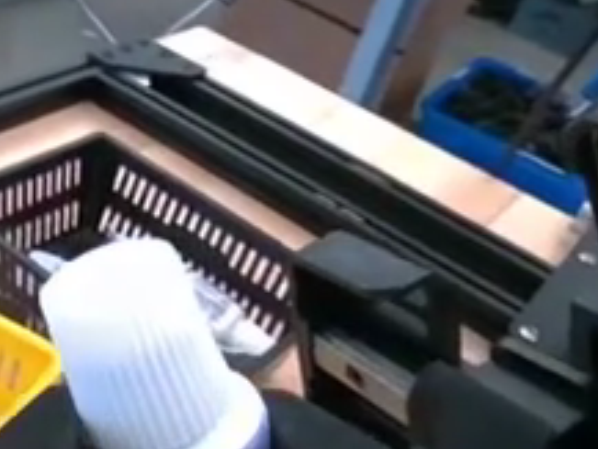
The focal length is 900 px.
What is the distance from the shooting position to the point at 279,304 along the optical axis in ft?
1.39

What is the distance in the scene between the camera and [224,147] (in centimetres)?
55.2

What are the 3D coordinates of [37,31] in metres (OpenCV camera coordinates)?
(-0.782, -0.585, 2.624)

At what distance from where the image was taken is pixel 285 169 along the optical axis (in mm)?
557

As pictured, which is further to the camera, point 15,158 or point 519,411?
point 15,158

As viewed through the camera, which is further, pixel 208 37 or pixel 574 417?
pixel 208 37

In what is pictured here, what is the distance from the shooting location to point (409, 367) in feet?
0.69

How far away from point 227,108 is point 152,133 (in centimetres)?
5.6

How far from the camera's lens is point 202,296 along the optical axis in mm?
417

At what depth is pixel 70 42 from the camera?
2615mm

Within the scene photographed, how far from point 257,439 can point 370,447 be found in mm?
12

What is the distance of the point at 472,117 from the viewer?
2377 mm

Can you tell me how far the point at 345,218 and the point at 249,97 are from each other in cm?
16.5

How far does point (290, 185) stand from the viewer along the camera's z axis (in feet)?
1.77

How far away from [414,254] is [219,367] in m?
0.44

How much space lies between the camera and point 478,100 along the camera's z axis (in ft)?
8.02

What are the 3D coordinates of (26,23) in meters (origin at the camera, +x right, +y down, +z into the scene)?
(-0.822, -0.615, 2.640)

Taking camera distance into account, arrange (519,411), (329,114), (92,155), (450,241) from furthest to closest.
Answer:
1. (329,114)
2. (450,241)
3. (92,155)
4. (519,411)

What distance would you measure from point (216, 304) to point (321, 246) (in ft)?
0.68

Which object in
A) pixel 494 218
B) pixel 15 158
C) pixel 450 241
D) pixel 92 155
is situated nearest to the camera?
pixel 92 155

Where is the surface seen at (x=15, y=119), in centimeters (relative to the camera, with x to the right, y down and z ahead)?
(-17.2, -6.5, 52.8)

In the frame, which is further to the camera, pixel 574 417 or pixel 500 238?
pixel 500 238

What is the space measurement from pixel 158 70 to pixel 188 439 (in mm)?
538
